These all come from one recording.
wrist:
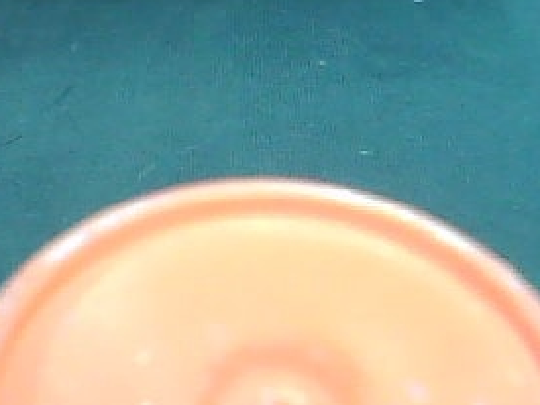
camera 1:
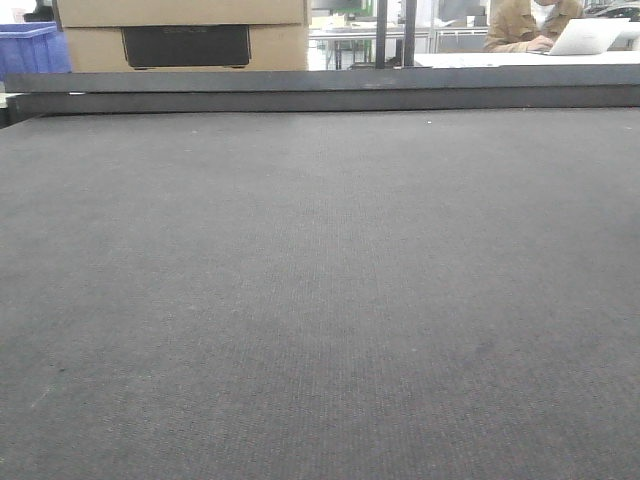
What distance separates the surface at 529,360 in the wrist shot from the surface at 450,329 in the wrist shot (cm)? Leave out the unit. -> 0.7
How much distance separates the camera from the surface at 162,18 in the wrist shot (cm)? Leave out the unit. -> 82.2
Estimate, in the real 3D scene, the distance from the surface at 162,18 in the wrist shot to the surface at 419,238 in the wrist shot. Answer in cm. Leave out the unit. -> 74.8
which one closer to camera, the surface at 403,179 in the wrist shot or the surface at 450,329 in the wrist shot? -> surface at 450,329 in the wrist shot
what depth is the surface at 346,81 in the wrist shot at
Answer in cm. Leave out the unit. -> 74.3
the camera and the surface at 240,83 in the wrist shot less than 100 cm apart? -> Yes
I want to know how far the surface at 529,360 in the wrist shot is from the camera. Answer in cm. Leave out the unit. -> 8.9
